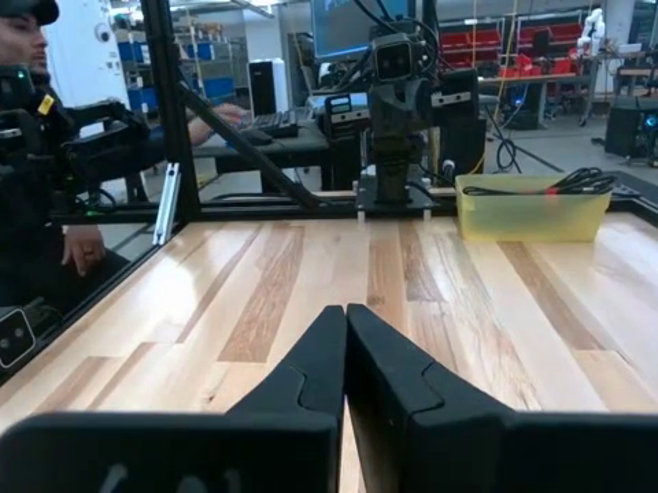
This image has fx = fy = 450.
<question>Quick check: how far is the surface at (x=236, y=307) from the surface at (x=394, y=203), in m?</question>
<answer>About 0.365 metres apart.</answer>
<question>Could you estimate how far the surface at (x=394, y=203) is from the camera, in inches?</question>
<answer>29.4 inches.</answer>
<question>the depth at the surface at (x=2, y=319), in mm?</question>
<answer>I'd say 380 millimetres.</answer>
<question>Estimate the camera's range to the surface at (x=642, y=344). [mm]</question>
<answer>402 millimetres, roughly.</answer>
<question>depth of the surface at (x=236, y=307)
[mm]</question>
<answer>I'd say 483 millimetres.</answer>
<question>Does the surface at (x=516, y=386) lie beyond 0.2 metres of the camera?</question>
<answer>yes</answer>
